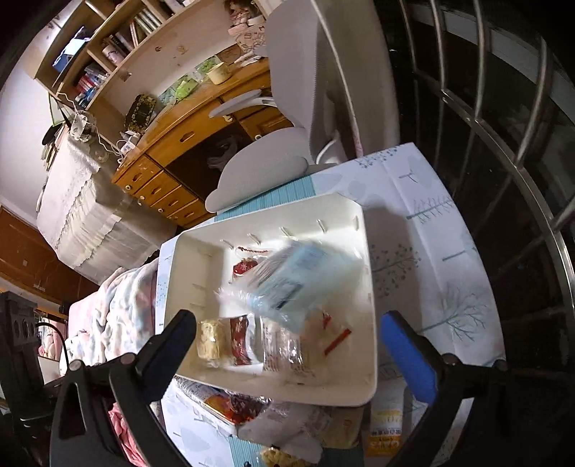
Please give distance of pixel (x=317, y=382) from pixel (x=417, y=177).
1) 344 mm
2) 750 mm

1) 344 mm

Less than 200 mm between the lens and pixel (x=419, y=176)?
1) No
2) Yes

1) No

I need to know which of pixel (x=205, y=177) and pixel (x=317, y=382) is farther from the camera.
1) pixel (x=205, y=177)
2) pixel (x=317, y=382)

1) pixel (x=205, y=177)

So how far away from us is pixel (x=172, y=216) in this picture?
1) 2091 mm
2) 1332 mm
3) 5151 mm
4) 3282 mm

2) 1332 mm

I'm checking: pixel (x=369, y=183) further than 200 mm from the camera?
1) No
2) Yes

2) Yes

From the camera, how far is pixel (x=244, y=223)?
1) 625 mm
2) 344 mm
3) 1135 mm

2) 344 mm

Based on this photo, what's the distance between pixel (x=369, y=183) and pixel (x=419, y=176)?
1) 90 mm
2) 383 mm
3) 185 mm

1) 90 mm

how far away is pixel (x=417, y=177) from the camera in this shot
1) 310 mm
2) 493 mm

1) 310 mm

